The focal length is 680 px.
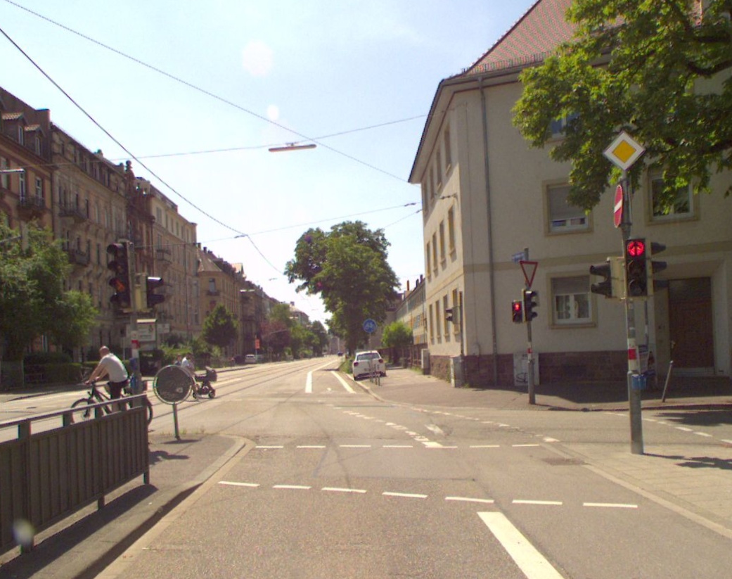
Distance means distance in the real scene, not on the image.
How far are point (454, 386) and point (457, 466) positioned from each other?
1482 cm

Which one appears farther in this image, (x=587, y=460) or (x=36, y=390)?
(x=36, y=390)

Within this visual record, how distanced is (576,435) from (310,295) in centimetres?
5590

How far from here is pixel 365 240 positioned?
214ft

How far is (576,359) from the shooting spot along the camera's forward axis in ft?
72.8

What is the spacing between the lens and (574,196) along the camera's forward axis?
54.8 feet

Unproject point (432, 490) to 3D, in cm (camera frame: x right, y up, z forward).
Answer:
(74, -223, 756)

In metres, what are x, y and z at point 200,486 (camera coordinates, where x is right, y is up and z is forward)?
(-1.93, -2.26, 7.64)

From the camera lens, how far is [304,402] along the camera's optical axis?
20.9 metres

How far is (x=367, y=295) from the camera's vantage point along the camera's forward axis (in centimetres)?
5157

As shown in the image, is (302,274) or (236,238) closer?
(236,238)

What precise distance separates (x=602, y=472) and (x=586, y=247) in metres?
14.9

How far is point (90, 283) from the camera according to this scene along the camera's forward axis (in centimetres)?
5748

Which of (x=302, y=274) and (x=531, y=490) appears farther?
(x=302, y=274)

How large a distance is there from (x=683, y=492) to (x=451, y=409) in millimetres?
10819

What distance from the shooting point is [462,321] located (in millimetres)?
23692

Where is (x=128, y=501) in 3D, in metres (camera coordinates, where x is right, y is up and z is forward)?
(-2.31, -2.02, 6.34)

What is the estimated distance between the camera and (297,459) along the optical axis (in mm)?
9622

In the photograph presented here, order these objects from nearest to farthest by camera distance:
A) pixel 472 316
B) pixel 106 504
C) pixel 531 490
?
pixel 106 504, pixel 531 490, pixel 472 316

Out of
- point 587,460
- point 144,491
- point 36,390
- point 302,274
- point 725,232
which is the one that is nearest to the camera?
point 144,491

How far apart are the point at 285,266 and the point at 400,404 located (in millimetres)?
42801

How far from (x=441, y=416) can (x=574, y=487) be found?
27.0 ft

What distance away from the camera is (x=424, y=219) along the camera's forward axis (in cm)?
3559
